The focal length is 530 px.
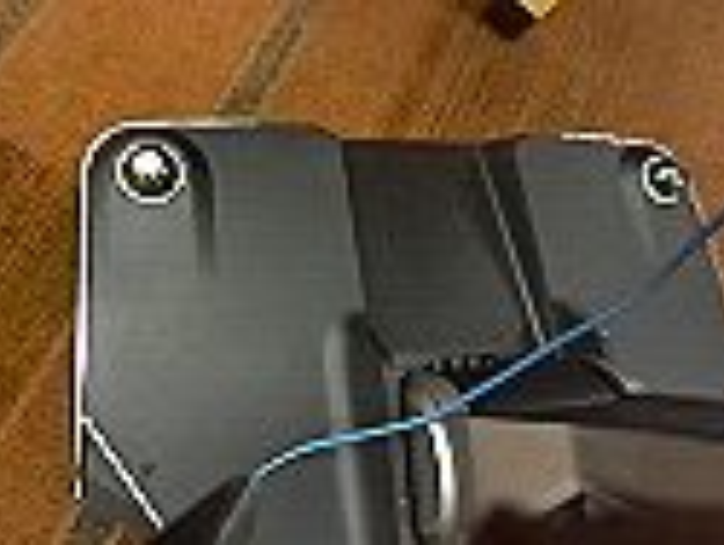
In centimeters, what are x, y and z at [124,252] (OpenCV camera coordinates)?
(-19.2, -1.6, 41.4)

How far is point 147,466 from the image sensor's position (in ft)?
1.27

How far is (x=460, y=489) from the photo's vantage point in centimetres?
34.9

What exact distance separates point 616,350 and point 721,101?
86.7 centimetres

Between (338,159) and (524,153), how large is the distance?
20.9 cm

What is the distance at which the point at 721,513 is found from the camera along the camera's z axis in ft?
0.65

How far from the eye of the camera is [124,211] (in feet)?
1.40

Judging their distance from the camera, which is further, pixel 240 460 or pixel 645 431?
pixel 240 460

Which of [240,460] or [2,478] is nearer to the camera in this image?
[240,460]

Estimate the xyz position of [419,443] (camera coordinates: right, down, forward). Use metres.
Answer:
(0.043, 0.127, 0.394)

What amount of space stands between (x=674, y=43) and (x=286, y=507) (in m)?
1.19

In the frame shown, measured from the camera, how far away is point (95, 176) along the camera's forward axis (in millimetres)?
422

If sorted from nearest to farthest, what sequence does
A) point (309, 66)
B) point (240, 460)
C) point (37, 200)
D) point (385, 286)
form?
point (240, 460)
point (385, 286)
point (37, 200)
point (309, 66)

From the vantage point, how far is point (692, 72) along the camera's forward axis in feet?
3.65

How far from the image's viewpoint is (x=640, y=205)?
0.60 metres

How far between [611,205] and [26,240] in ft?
2.31

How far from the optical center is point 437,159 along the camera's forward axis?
56.1cm
